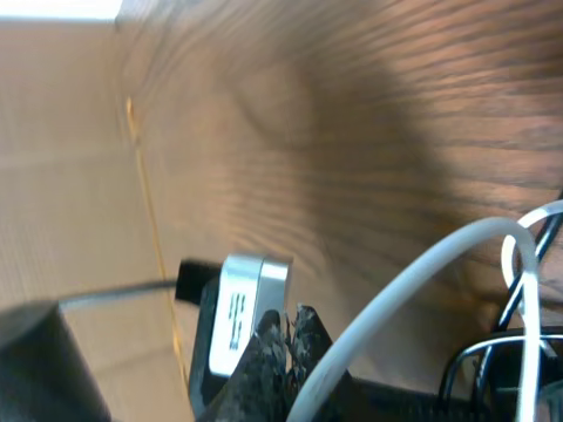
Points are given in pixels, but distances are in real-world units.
The straight-line distance between pixel x=4, y=341 and pixel x=385, y=39 is 19.1 cm.
From the viewpoint of this photo, pixel x=372, y=382 is 17.0 cm away.
The depth at pixel x=70, y=60 is 62.3 cm.
The distance between the lens and pixel x=4, y=341 is 13.1 cm.
The 3D distance between pixel x=331, y=225 and pixel x=201, y=150 comes to 22.2 cm.
Seen from the camera, pixel x=201, y=150 lies further off than pixel x=331, y=225 by about 17.5 cm.
